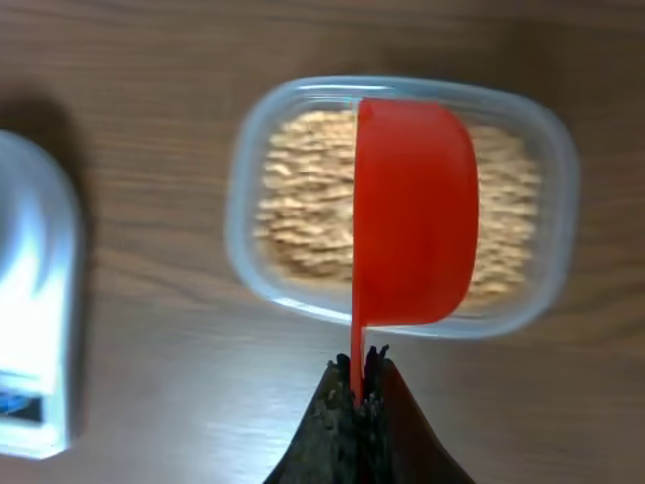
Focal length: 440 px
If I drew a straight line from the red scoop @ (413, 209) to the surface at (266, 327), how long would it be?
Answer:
roughly 223mm
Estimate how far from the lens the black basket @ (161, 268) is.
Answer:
This image doesn't seem to have a black basket in it.
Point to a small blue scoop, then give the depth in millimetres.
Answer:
This photo doesn't show any small blue scoop.
